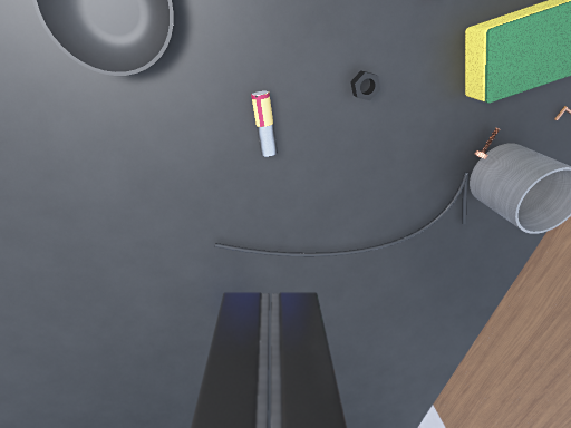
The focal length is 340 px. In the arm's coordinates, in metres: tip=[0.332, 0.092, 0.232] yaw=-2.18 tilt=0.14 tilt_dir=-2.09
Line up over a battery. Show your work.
Battery: pixel (264, 123)
Going straight down, the gripper lands at: (230, 96)
Error right in the picture ~ 0.032 m
Error up in the picture ~ -0.024 m
Picture right, in the arm's axes = (cos(yaw), sin(yaw)) = (cos(-2.18), sin(-2.18)) = (-0.572, -0.820)
Picture up, in the arm's axes = (-sin(yaw), cos(yaw)) = (0.820, -0.572)
Move = error right * picture right + error up * picture up = 0.032 * (-0.572, -0.820) + (-0.024) * (0.820, -0.572) = (-0.038, -0.013) m
Goal = tip + move = (0.332, 0.092) + (-0.038, -0.013) = (0.294, 0.079) m
Distance to move = sqrt((-0.038)**2 + (-0.013)**2) = 0.040 m
Lined up before moving (within 0.02 m)? 0.040 >= 0.02, so no
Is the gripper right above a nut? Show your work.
Nut: pixel (371, 89)
Going straight down, the gripper lands at: (230, 96)
Error right in the picture ~ 0.149 m
Error up in the picture ~ 0.007 m
Picture right, in the arm's axes = (cos(yaw), sin(yaw)) = (cos(-2.18), sin(-2.18)) = (-0.572, -0.820)
Picture up, in the arm's axes = (-sin(yaw), cos(yaw)) = (0.820, -0.572)
Move = error right * picture right + error up * picture up = 0.149 * (-0.572, -0.820) + 0.007 * (0.820, -0.572) = (-0.079, -0.126) m
Goal = tip + move = (0.332, 0.092) + (-0.079, -0.126) = (0.253, -0.034) m
Distance to move = sqrt((-0.079)**2 + (-0.126)**2) = 0.149 m
Lined up (within 0.02 m)? 0.149 >= 0.02, so no
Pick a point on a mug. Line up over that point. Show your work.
Mug: pixel (515, 178)
Going straight down, the gripper lands at: (230, 96)
Error right in the picture ~ 0.312 m
Error up in the picture ~ -0.081 m
Picture right, in the arm's axes = (cos(yaw), sin(yaw)) = (cos(-2.18), sin(-2.18)) = (-0.572, -0.820)
Picture up, in the arm's axes = (-sin(yaw), cos(yaw)) = (0.820, -0.572)
Move = error right * picture right + error up * picture up = 0.312 * (-0.572, -0.820) + (-0.081) * (0.820, -0.572) = (-0.245, -0.210) m
Goal = tip + move = (0.332, 0.092) + (-0.245, -0.210) = (0.087, -0.118) m
Distance to move = sqrt((-0.245)**2 + (-0.210)**2) = 0.323 m
Lined up before moving (within 0.02 m)? 0.323 >= 0.02, so no
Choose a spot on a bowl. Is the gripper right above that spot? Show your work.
Bowl: pixel (108, 31)
Going straight down, the gripper lands at: (230, 96)
Error right in the picture ~ -0.104 m
Error up in the picture ~ 0.057 m
Picture right, in the arm's axes = (cos(yaw), sin(yaw)) = (cos(-2.18), sin(-2.18)) = (-0.572, -0.820)
Picture up, in the arm's axes = (-sin(yaw), cos(yaw)) = (0.820, -0.572)
Move = error right * picture right + error up * picture up = -0.104 * (-0.572, -0.820) + 0.057 * (0.820, -0.572) = (0.106, 0.053) m
Goal = tip + move = (0.332, 0.092) + (0.106, 0.053) = (0.438, 0.145) m
Distance to move = sqrt(0.106**2 + 0.053**2) = 0.119 m
Lined up (within 0.02 m)? 0.119 >= 0.02, so no
